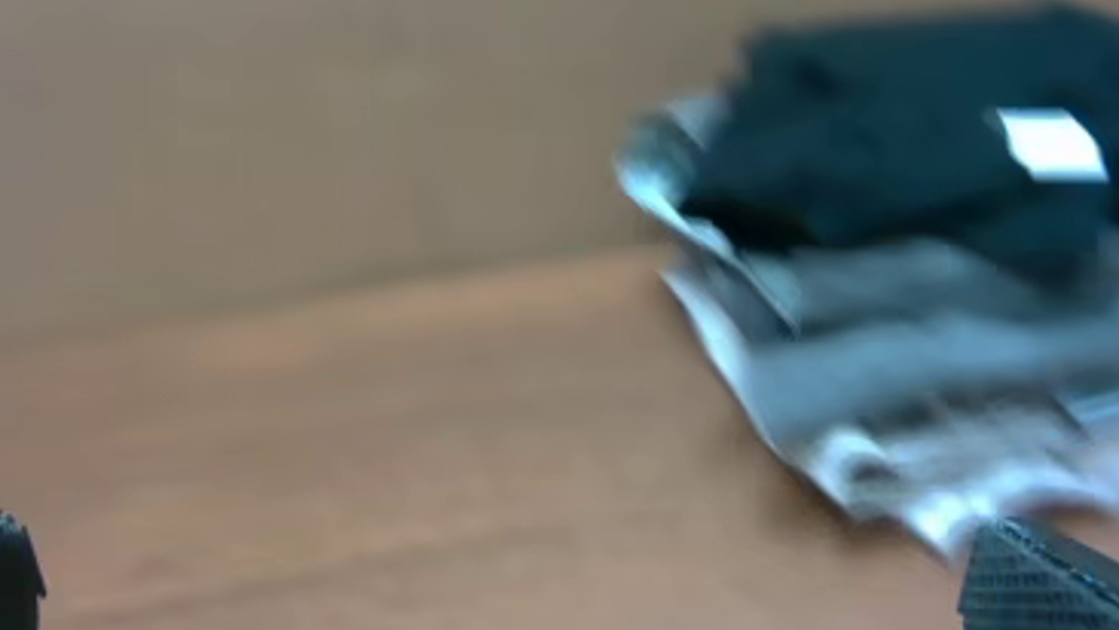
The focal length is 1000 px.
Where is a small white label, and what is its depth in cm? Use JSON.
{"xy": [1053, 148], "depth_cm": 36.0}
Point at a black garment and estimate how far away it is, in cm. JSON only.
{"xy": [857, 157], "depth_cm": 37.6}
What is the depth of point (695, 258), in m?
0.55
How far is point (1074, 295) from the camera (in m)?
0.36
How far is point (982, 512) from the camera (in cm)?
34.7
